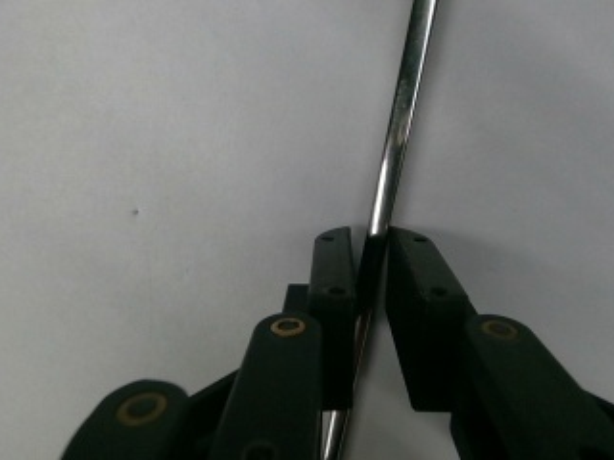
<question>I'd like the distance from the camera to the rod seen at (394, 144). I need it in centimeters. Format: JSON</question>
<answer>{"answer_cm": 10.2}</answer>
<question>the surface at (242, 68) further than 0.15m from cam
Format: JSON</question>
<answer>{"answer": false}</answer>
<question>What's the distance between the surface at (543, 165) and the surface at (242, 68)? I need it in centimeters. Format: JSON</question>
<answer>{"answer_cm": 7.8}</answer>
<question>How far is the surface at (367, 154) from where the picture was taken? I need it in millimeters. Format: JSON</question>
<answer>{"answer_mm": 103}</answer>
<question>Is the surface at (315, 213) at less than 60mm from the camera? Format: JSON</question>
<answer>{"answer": false}</answer>
